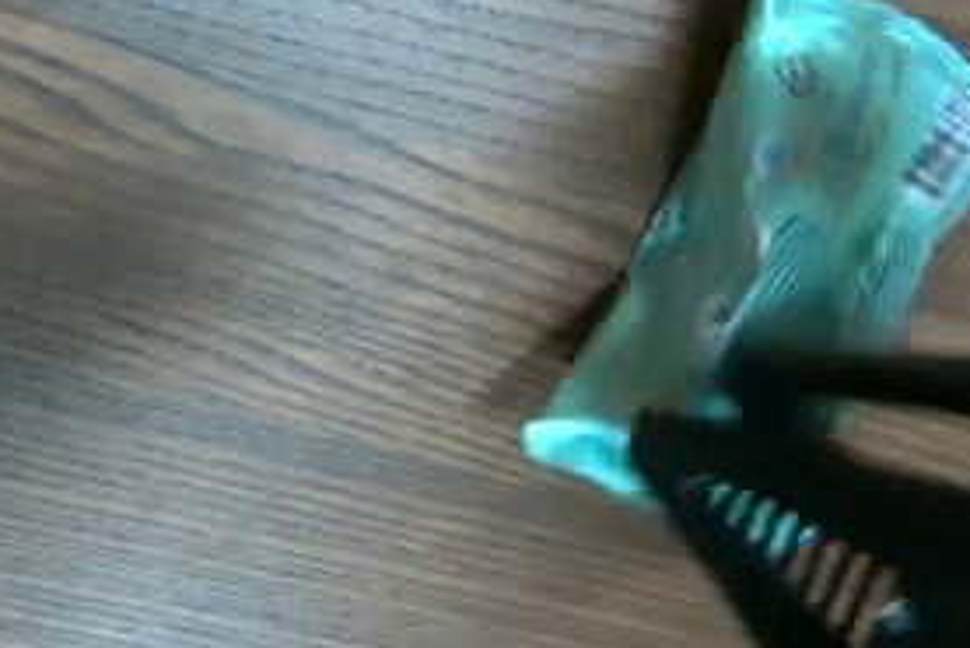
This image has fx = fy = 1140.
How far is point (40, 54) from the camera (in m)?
0.232
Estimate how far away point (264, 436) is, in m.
0.262
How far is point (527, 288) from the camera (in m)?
0.269
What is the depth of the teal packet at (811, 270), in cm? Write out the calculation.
Real size ~ 5.9 cm
Opposite edges: (664, 196), (904, 317)
Size in pixels = sqrt((904 - 664)**2 + (317 - 196)**2) = 269 px
Distance = focal length * real size / size in pixels = 1140 * 5.9 / 269 = 25.0 cm
